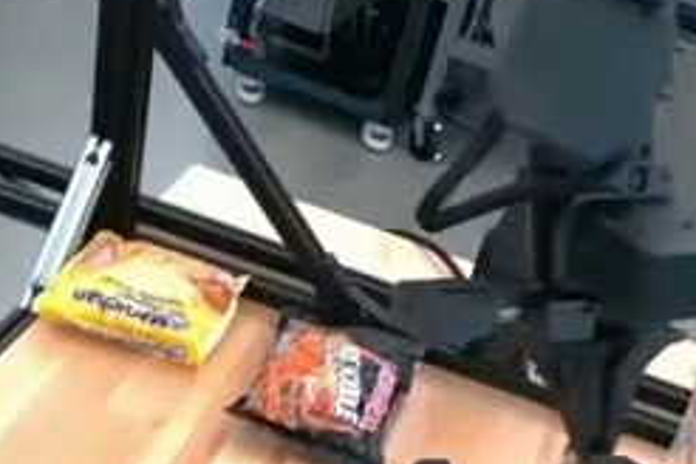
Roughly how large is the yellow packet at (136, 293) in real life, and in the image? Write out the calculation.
Physical span: about 13.6 cm
Endpoints: (64, 268), (227, 325)
Apparent span = sqrt((227 - 64)^2 + (325 - 268)^2) = 173 px
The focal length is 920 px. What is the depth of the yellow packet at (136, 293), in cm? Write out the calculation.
Depth = focal length * physical span / apparent span = 920 * 13.6 / 173 = 72.3 cm
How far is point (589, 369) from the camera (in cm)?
40.6
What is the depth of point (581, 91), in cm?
31.3
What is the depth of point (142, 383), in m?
0.699
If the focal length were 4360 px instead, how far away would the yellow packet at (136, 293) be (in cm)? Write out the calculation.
Depth = focal length * physical span / apparent span = 4360 * 13.6 / 173 = 342.8 cm
